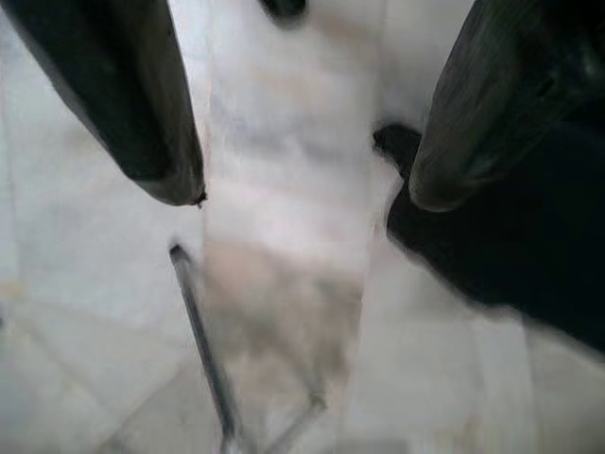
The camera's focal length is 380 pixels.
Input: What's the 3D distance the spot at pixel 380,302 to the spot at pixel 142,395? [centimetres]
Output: 55.1
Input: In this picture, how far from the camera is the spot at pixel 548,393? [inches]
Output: 33.7
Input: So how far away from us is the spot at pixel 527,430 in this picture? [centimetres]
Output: 88.2
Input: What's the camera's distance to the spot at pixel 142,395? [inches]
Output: 32.0
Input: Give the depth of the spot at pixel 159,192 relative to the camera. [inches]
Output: 3.3
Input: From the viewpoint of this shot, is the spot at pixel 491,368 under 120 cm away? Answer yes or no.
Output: Yes.
